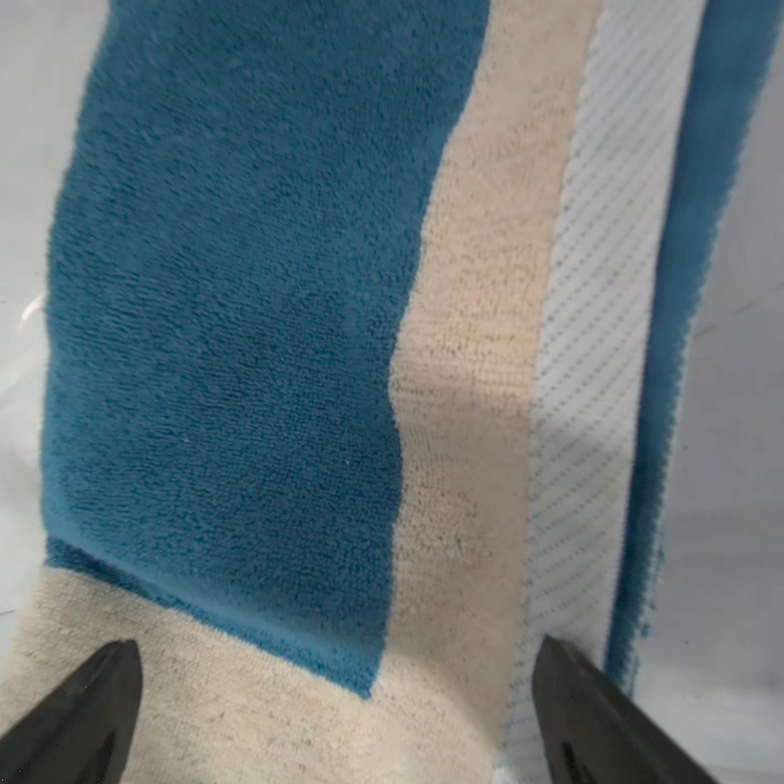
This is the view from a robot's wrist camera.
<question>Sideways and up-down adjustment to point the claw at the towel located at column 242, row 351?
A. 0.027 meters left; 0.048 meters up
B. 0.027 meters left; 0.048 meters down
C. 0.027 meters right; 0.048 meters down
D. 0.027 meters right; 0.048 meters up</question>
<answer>A.</answer>
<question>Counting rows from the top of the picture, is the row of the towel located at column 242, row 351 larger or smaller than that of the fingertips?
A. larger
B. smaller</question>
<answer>B.</answer>
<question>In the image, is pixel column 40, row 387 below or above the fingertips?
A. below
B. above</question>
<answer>B.</answer>
